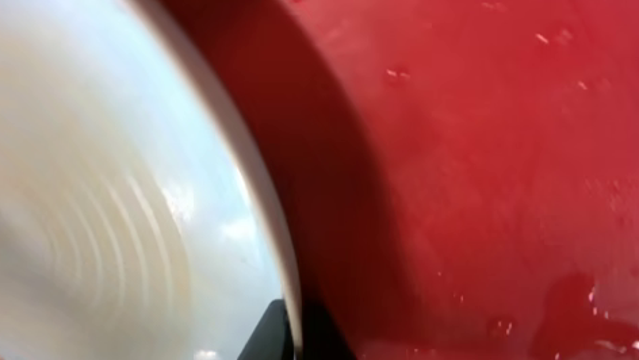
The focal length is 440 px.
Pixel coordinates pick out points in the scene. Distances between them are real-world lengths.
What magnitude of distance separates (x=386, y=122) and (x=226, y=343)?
0.219 ft

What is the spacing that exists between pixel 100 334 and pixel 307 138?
0.090m

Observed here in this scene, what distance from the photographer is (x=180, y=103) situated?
8.1cm

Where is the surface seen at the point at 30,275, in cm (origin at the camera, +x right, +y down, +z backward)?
(-8.2, 2.7, -12.2)

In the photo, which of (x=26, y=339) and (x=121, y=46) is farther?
(x=26, y=339)

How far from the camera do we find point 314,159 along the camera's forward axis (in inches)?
3.19

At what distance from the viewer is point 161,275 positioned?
0.104 m

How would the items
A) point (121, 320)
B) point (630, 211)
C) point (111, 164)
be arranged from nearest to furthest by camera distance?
point (630, 211), point (111, 164), point (121, 320)

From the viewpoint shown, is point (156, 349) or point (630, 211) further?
point (156, 349)

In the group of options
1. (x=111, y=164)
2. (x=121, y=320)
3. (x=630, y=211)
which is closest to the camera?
(x=630, y=211)

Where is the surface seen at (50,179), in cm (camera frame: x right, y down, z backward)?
(-6.5, 0.0, -10.2)

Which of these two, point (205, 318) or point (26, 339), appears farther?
point (26, 339)

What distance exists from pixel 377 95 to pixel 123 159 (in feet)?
0.182

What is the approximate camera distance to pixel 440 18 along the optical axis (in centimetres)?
6.5

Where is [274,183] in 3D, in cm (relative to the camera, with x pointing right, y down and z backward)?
(-0.9, 0.1, -8.4)

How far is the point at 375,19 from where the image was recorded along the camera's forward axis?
68 mm

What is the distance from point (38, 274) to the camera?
121mm

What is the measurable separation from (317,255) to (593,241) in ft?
0.157

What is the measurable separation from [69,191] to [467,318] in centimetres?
9.2

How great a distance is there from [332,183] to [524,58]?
38 mm

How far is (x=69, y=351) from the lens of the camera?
131mm

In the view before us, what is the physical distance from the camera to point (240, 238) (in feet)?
0.298

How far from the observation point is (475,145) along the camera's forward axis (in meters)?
0.072
